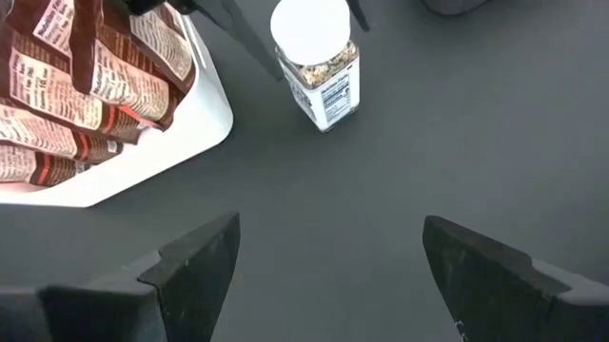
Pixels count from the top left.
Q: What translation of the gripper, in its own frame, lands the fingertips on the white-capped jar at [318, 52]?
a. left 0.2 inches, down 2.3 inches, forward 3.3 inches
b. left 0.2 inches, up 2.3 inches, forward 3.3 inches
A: b
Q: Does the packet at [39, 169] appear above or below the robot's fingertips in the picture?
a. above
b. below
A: a
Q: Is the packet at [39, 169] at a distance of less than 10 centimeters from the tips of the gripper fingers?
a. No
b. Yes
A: a
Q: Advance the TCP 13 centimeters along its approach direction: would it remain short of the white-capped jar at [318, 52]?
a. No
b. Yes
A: a
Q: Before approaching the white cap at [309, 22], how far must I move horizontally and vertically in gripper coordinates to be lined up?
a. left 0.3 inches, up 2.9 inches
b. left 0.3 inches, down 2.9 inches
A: a
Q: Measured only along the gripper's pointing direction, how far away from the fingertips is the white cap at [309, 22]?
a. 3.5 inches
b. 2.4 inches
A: a
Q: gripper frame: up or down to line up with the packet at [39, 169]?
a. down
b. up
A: a
